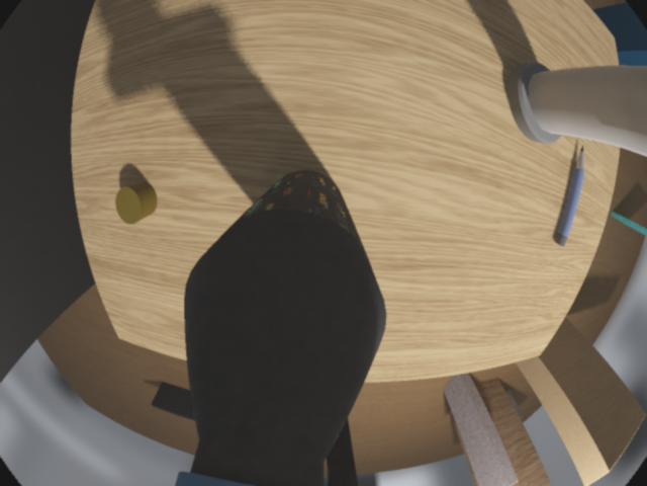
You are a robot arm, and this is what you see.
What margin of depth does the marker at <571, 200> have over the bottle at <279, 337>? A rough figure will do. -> 144 mm.
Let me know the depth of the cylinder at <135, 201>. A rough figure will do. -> 170 mm.
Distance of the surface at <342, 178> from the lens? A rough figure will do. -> 196 mm.
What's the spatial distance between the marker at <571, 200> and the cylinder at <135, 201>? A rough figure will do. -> 488 mm.
